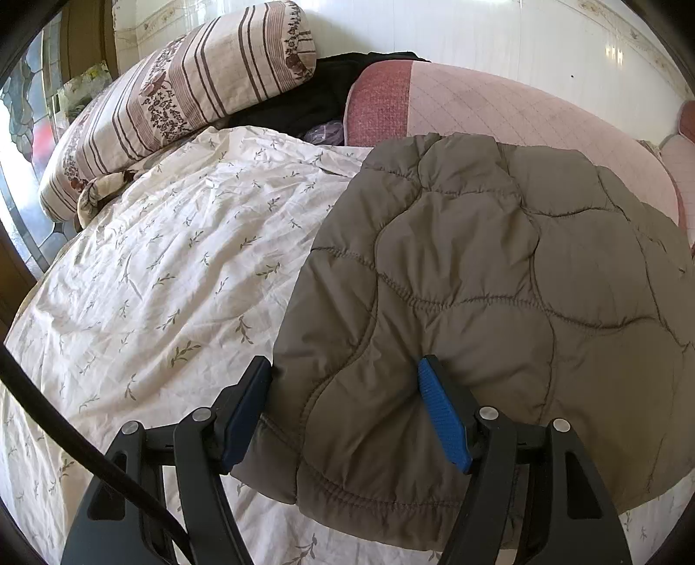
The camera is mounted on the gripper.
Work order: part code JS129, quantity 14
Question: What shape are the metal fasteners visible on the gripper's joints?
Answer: They are round.

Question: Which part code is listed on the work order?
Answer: JS129

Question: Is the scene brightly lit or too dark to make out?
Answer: The scene is brightly lit and easy to make out.

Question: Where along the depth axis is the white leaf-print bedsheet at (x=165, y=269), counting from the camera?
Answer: Roughly 23.9 centimetres from the viewpoint.

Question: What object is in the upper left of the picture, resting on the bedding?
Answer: It is a pillow or cushion with stripes and a floral pattern.

